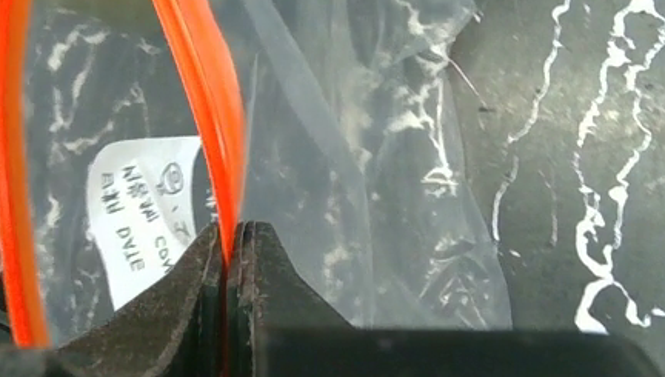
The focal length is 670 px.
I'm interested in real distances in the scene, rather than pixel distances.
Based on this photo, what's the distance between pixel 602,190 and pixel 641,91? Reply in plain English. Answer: They're about 5.2 cm apart.
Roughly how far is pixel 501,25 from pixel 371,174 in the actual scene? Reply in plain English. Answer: Roughly 10.5 cm.
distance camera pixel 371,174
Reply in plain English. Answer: Depth: 37.5 cm.
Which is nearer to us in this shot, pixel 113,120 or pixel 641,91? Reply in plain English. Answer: Pixel 641,91 is in front.
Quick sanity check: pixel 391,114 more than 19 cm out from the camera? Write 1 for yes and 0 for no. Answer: 1
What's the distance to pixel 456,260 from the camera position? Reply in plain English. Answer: Approximately 36.4 cm.
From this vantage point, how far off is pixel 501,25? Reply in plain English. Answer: 36.1 cm or so.
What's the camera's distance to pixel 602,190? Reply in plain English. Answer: Its depth is about 34.5 cm.
